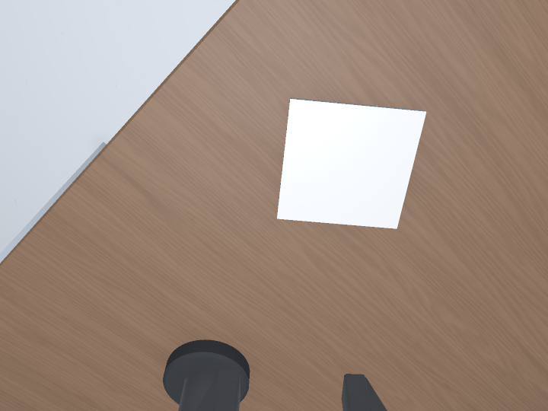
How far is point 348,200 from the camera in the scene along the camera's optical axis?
403 millimetres

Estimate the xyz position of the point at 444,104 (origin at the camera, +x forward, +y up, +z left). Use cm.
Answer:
(36.7, 7.9, -13.3)

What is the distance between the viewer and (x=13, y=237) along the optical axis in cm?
139.6

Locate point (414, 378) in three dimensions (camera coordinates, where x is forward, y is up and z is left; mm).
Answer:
(510, -188, -152)

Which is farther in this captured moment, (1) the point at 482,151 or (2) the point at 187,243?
(2) the point at 187,243

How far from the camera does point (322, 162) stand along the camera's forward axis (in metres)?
0.387

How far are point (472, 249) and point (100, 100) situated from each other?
1.037 metres

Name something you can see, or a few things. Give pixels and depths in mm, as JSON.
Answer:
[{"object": "tile", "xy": [347, 162], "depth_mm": 386}]

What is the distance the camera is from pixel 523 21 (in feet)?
1.111

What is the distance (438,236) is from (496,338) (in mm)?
147

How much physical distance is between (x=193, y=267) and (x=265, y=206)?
0.309ft

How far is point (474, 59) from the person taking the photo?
1.152 feet

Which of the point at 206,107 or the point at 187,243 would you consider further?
the point at 187,243

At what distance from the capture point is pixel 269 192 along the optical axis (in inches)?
15.92

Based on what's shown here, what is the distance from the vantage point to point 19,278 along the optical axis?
449mm

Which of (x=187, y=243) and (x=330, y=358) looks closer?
(x=187, y=243)

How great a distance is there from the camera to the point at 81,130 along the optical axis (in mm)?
1238

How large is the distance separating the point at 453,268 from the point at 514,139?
13.0 centimetres
